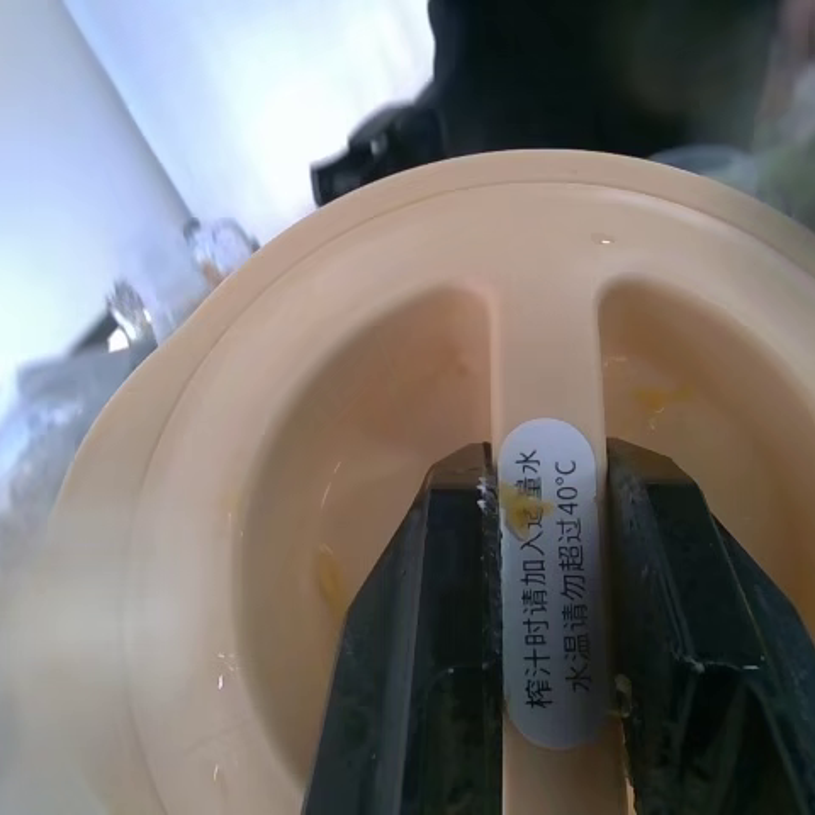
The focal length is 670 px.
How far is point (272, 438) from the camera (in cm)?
10.3
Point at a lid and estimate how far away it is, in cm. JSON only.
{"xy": [500, 493], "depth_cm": 8.6}
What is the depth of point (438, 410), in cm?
11.6
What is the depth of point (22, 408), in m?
0.543
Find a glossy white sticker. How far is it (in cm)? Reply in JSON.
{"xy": [549, 586], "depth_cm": 8.0}
